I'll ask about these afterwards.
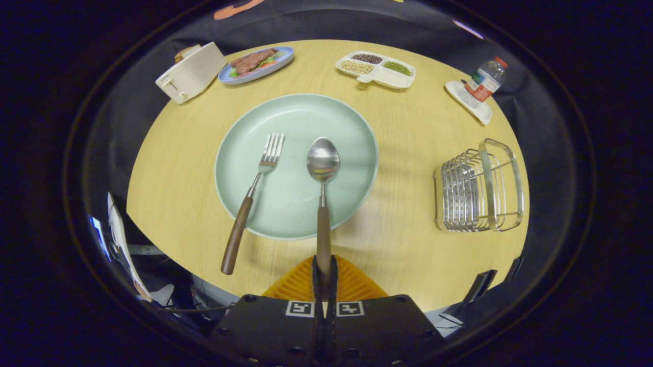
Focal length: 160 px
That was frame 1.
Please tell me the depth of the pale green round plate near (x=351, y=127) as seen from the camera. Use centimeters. 20.3
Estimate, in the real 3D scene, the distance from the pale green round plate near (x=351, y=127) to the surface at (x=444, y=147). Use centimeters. 15.7
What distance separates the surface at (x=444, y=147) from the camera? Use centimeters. 21.1
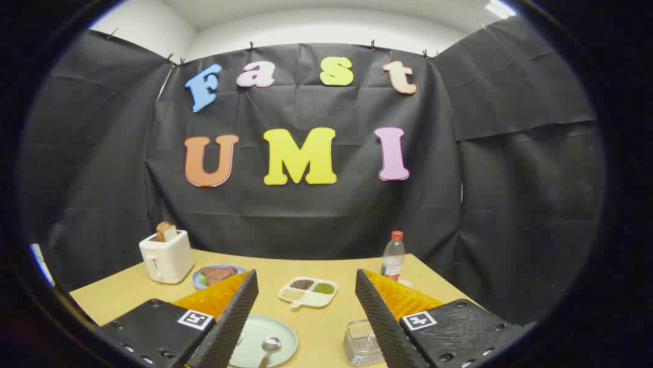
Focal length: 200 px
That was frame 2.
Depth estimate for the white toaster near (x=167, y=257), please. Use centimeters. 41.4
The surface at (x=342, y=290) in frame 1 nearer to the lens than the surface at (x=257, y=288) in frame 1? yep
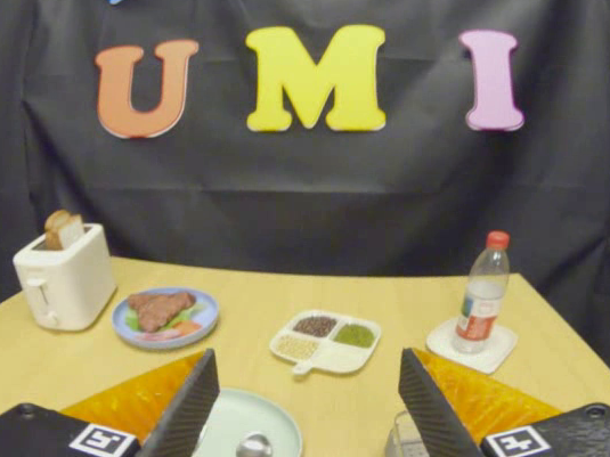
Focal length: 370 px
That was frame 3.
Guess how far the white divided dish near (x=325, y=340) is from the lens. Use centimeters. 57.3
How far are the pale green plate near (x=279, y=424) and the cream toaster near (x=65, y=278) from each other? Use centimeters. 42.9
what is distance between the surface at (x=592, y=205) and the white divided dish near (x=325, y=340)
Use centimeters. 88.5
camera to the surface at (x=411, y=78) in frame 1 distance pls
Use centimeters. 23.6
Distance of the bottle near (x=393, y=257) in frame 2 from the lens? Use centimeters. 48.1
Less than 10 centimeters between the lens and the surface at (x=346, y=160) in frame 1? nope
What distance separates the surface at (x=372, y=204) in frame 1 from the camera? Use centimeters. 19.3
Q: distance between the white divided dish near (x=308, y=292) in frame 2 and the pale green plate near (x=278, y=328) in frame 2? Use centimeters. 20.1
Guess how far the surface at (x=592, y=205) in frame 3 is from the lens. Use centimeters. 83.1
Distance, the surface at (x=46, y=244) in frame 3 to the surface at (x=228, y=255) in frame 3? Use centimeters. 51.8
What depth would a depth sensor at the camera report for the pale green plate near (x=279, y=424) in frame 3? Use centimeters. 37.9
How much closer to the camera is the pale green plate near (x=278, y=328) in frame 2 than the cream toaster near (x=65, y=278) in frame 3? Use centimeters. 21.3
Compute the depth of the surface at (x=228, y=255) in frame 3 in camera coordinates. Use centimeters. 101.3
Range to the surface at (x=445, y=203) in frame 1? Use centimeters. 16.2
